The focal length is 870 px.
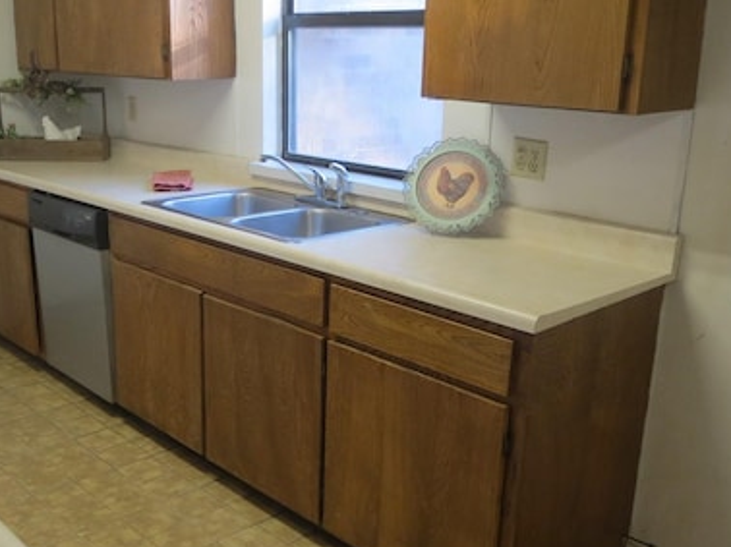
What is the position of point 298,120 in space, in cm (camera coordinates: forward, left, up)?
(332, 26, 58)

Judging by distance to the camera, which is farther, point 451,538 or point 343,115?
point 343,115

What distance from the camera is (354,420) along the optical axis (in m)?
2.28

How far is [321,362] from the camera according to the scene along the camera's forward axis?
2341 mm

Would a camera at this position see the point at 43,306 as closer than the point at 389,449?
No

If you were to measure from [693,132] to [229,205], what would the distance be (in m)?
1.65

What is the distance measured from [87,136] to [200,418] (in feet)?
5.95

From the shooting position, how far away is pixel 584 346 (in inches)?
80.6

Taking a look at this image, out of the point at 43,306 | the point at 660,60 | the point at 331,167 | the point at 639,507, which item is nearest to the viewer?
the point at 660,60

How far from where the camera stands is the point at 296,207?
2.99m

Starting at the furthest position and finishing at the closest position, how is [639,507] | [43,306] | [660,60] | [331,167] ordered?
[43,306]
[331,167]
[639,507]
[660,60]

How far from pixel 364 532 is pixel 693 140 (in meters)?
1.30

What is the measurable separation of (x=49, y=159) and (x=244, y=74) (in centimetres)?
117

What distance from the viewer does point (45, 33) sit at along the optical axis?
380 cm

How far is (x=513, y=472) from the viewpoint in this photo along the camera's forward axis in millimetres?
1968

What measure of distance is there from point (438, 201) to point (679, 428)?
893 millimetres

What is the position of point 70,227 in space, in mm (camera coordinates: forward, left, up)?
(3187, 1112, 175)

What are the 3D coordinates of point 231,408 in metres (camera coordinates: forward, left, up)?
(2.68, 0.42, -0.43)

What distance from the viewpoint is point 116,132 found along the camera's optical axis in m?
4.05

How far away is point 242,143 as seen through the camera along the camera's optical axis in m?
3.40

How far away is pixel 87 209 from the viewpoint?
3.10m

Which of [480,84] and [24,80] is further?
[24,80]

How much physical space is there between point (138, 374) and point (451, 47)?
1.62 metres
